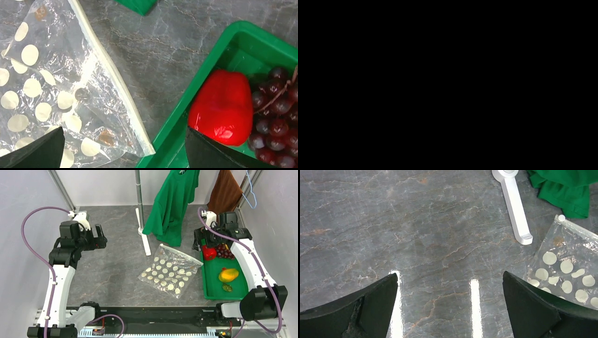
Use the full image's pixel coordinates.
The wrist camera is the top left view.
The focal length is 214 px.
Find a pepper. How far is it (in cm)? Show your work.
Location: (221, 107)
Edge pixels: (198, 92), (252, 119)
Apparent span = sqrt((252 - 198)**2 + (119 - 92)**2) = 60 px
Actual span ~ 6.6 cm
Distance from the camera = focal length * actual span / apparent span = 214 * 6.6 / 60 = 23.5 cm
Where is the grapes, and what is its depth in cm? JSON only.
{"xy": [277, 121], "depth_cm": 23.9}
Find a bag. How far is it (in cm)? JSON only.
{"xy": [47, 87], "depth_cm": 31.9}
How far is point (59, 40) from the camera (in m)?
0.30
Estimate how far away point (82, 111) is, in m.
0.30
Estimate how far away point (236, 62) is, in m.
0.29
